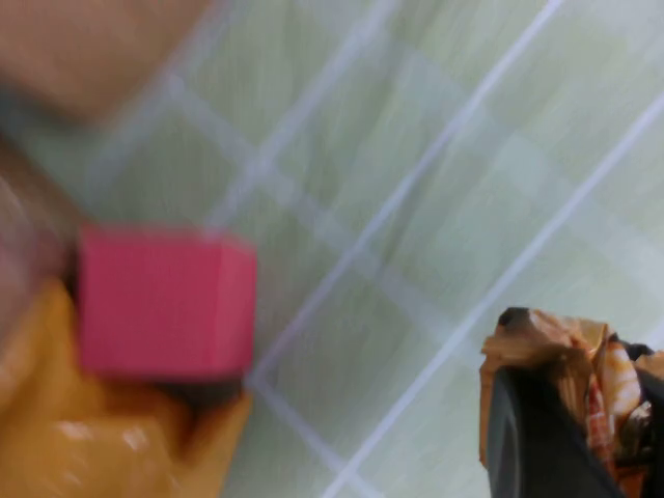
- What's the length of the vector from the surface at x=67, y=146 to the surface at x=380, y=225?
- about 150mm
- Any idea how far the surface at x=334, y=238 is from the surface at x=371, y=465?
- about 96mm
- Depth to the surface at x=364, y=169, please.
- about 274mm
